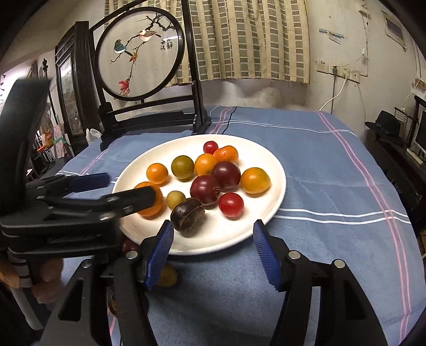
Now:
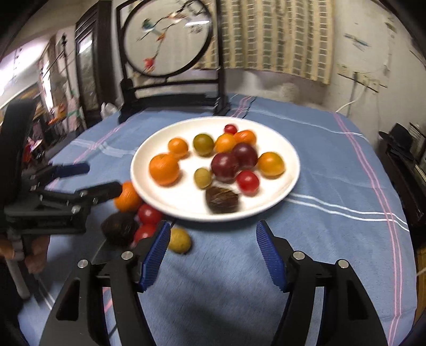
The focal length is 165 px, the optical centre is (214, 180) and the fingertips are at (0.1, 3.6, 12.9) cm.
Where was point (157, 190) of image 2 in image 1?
[140, 224]
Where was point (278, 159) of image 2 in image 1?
[262, 174]
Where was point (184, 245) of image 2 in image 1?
[171, 280]
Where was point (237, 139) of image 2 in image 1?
[218, 158]
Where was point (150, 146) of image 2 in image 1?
[130, 174]
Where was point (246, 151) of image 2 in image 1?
[227, 171]
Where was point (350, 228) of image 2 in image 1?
[347, 235]
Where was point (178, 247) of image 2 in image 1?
[165, 283]
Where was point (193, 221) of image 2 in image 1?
[177, 255]
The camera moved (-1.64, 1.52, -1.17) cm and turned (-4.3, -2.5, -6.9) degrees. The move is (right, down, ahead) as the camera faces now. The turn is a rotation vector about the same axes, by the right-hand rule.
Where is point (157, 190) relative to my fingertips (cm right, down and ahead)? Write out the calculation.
Same point in image 1: (140, 224)
Lens distortion: too large to triangulate
Depth ≈ 21.5 cm
Right of the camera ≈ -7.7 cm
Down from the camera ≈ 1.3 cm
From the fingertips = (right, down, depth) - fingertips = (-7.7, 1.3, 21.5) - (0.1, 3.6, 12.9) = (-7.8, -2.3, 8.6) cm
Between the fingers? no
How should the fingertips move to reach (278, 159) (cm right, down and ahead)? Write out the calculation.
Same point in image 1: (262, 174)
Lens distortion: small
Without the rotation = (262, 174) rotated by (4.3, 2.5, 6.9) degrees = (271, 168)
Disparity in y = 168 - 159 = 9 px, too small to triangulate
Depth ≈ 21.2 cm
Right of the camera ≈ 8.8 cm
Down from the camera ≈ -3.0 cm
From the fingertips = (right, down, depth) - fingertips = (8.8, -3.0, 21.2) - (0.1, 3.6, 12.9) = (8.7, -6.6, 8.3) cm
Between the fingers? no
